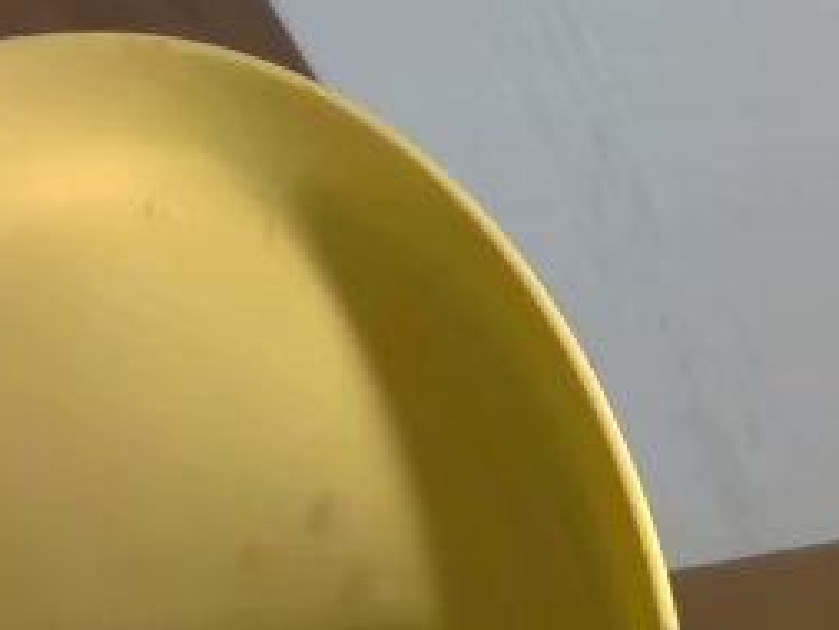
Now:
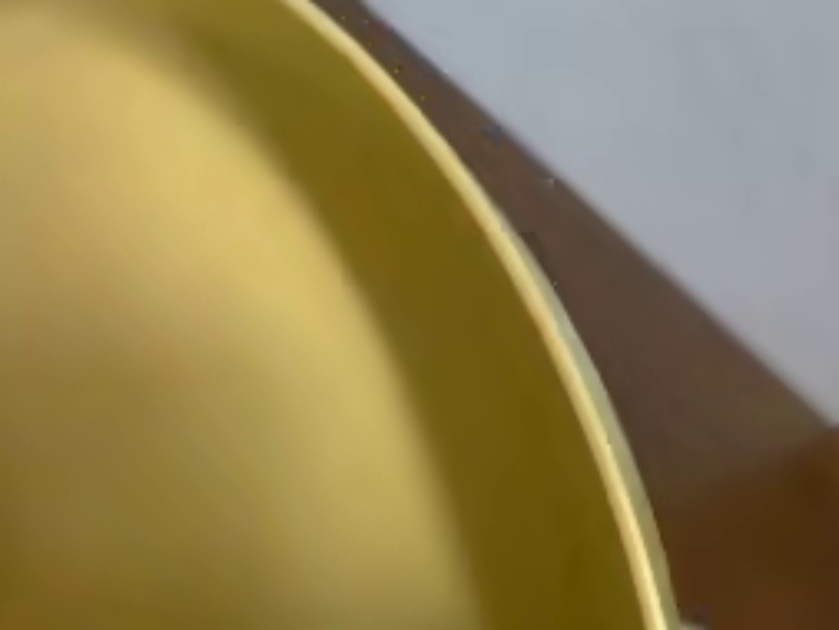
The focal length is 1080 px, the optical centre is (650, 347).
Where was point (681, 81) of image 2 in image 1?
[578, 229]
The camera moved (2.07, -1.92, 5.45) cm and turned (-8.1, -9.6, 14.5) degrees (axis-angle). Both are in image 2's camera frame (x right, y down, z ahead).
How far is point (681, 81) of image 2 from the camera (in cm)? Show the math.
Match in image 1: (578, 229)
Lens distortion: small
With the camera's turn undone = (578, 229) rotated by (8.1, 9.6, -14.5) degrees = (711, 72)
Disparity in x = 711 - 681 = 30 px
Pixels from centre = 711 - 650 = 61 px
Depth = (focal length * move right - pixels from centre * move ahead) / disparity = (1080 * 2.07 - 61 * 5.45) / 30 = (2235.6 - 332.45) / 30 = 1903.15 / 30 = 63.4 cm
